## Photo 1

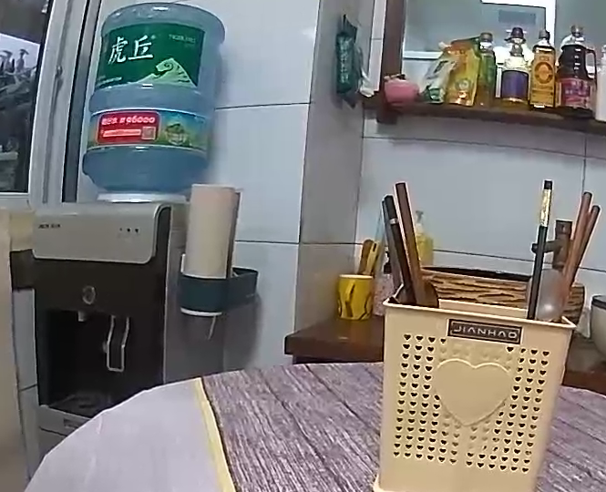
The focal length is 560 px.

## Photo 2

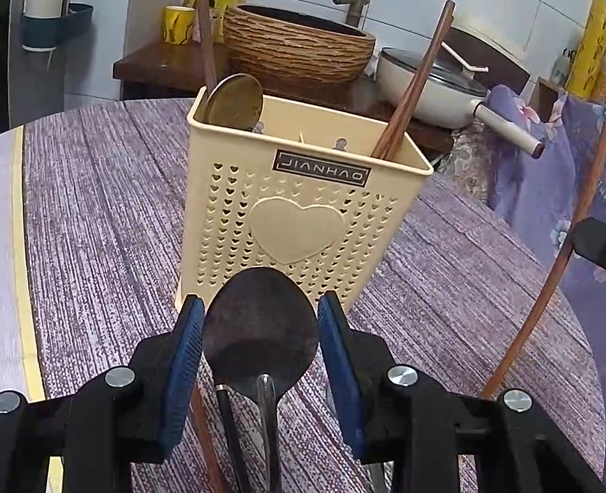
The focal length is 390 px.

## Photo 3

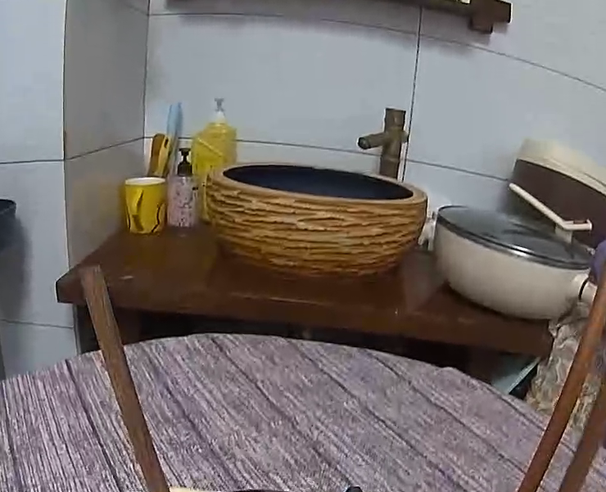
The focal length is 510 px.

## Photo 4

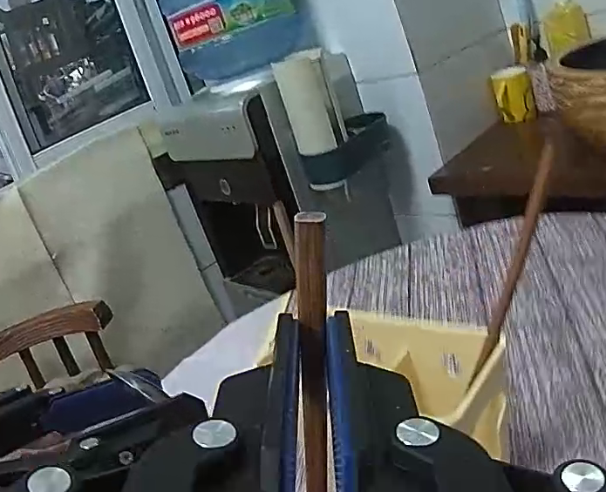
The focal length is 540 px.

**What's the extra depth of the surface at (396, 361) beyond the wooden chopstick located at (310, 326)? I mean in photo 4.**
~20.7cm

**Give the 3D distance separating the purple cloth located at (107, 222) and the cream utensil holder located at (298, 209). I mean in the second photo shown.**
~20.5cm

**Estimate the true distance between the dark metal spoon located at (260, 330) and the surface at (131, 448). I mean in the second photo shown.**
~5.5cm

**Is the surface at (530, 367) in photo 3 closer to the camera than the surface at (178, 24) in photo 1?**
yes

